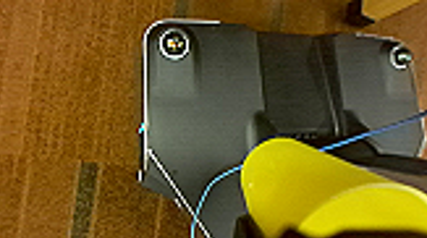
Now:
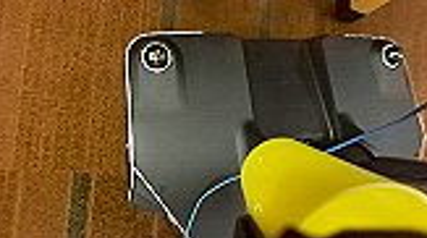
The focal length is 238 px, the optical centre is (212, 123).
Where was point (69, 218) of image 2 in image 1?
[76, 205]
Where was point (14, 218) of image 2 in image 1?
[22, 202]
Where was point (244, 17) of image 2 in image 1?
[256, 15]
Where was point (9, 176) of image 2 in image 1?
[18, 161]
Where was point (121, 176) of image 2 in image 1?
[127, 167]
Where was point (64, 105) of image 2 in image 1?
[74, 94]
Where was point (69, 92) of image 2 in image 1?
[79, 82]
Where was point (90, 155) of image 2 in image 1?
[98, 145]
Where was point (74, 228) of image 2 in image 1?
[80, 215]
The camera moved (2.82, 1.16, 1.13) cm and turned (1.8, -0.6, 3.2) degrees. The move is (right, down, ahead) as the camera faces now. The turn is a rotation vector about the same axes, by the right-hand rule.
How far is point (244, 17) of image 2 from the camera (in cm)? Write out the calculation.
Match in image 1: (256, 15)
Lens distortion: small
Corrected for the turn = (256, 15) rotated by (-1.8, 0.6, -3.2) degrees = (252, 21)
Parallax in x = 252 - 244 = 8 px, too small to triangulate
Estimated depth ≈ 78.1 cm
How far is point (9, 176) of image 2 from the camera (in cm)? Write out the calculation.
Match in image 1: (18, 161)
Lens distortion: small
Corrected for the turn = (18, 161) rotated by (-1.8, 0.6, -3.2) degrees = (24, 179)
Parallax in x = 24 - 9 = 15 px
Pixels from centre = 24 - 212 = -188 px
Depth = (focal length · move right - pixels from centre · move ahead) / parallax = (238 · 2.82 - (-188) · 1.13) / 15 = (671.16 - (-212.44)) / 15 = 883.6 / 15 = 58.9 cm
